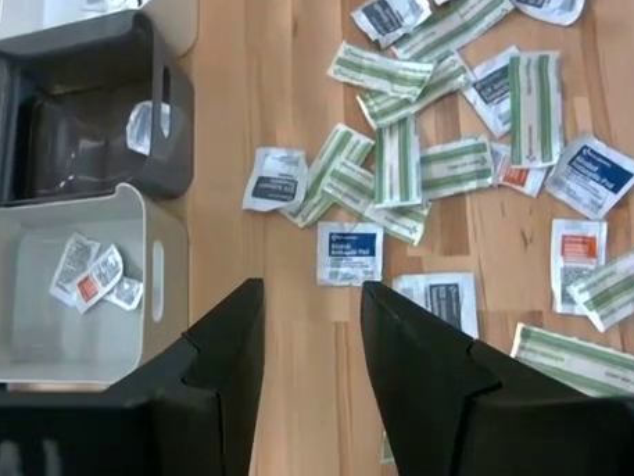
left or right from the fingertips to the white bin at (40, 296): Left.
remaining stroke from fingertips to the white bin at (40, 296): 267 mm.
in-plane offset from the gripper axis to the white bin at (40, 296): Left by 229 mm and down by 141 mm.
